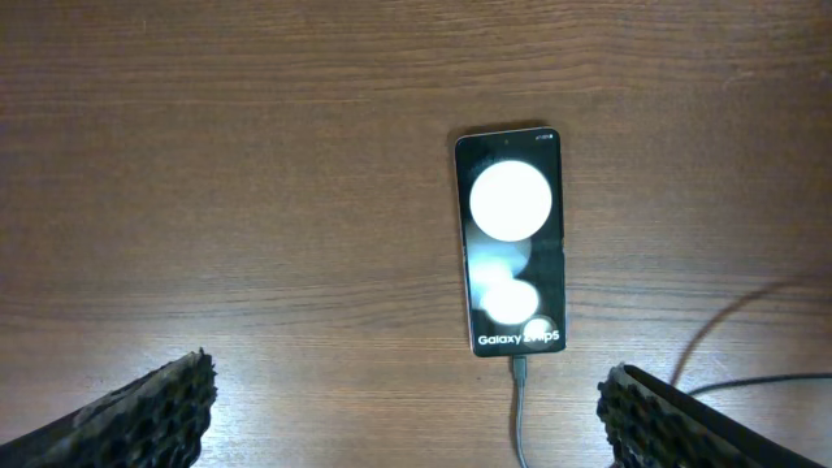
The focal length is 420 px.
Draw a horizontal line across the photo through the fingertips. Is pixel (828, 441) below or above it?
Below

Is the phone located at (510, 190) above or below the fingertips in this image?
Above

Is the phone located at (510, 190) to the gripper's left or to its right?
Right

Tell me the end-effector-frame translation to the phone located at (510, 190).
Right 6.4 centimetres, down 2.9 centimetres and forward 20.6 centimetres

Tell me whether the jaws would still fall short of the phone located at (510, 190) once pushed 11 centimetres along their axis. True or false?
True

